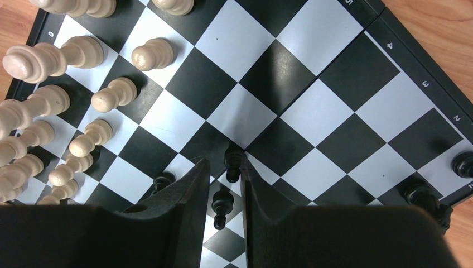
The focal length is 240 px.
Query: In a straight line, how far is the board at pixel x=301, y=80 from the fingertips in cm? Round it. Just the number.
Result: 7
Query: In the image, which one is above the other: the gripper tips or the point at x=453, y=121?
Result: the point at x=453, y=121
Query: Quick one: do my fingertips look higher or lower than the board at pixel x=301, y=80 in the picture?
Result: lower
